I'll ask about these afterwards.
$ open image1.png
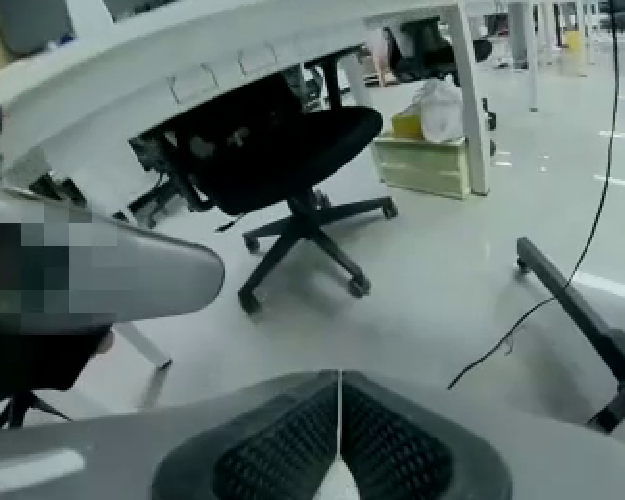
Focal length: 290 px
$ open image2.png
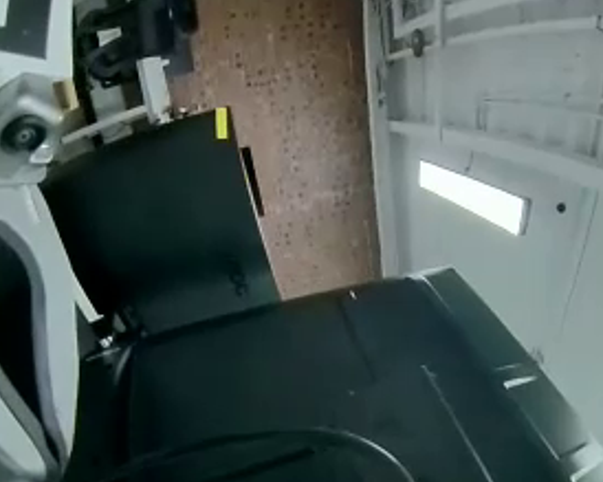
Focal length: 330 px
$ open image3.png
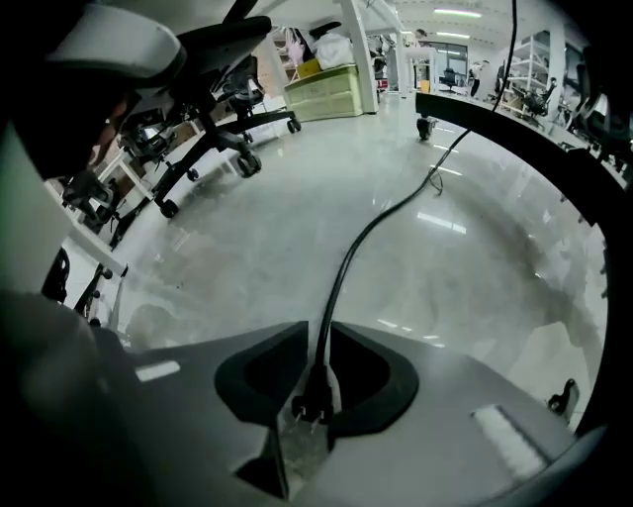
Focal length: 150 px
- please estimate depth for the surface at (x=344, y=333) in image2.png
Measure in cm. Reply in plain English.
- The surface at (x=344, y=333) in image2.png appears at a camera distance of 46.4 cm.
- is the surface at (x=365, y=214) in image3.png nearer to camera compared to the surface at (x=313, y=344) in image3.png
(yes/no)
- no
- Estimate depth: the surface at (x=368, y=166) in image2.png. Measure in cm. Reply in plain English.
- From the look of it, the surface at (x=368, y=166) in image2.png is 356.7 cm from the camera.
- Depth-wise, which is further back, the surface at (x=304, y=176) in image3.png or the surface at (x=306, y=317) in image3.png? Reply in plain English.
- From the camera's viewpoint, the farther of the surface at (x=304, y=176) in image3.png and the surface at (x=306, y=317) in image3.png is the surface at (x=304, y=176) in image3.png.
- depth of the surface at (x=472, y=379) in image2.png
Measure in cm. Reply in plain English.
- Seen from the camera, the surface at (x=472, y=379) in image2.png lies at a depth of 36.3 cm.
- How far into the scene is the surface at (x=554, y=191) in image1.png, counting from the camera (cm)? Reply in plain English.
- From the look of it, the surface at (x=554, y=191) in image1.png is 82.6 cm from the camera.
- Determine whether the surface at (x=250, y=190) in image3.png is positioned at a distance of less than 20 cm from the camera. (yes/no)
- no
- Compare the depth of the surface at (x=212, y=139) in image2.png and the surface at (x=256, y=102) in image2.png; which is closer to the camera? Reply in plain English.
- Looking at the surface at (x=212, y=139) in image2.png and the surface at (x=256, y=102) in image2.png, the camera sits closer to the surface at (x=212, y=139) in image2.png.
